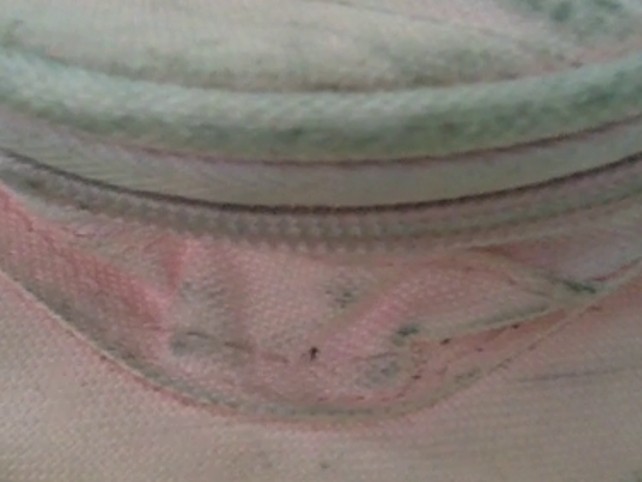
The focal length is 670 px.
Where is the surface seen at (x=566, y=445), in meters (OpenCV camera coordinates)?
(0.023, 0.020, 0.065)

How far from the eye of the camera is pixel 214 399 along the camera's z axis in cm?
6.4

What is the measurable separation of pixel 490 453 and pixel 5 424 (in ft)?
0.152

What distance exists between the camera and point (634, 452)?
2.54 inches

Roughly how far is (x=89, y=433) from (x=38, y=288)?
15mm

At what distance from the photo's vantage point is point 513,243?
65 millimetres

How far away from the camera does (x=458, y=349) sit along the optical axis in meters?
0.066

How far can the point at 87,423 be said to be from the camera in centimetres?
6.2

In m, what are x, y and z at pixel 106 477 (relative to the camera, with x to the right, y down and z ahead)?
(-0.020, 0.022, 0.061)

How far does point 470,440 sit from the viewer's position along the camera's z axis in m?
0.065

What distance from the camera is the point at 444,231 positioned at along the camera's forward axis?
0.064 meters

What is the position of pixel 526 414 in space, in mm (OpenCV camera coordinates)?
(20, 17, 66)

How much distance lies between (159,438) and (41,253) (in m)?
0.021

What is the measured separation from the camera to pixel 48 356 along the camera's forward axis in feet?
0.209

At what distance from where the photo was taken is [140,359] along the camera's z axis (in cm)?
6.4
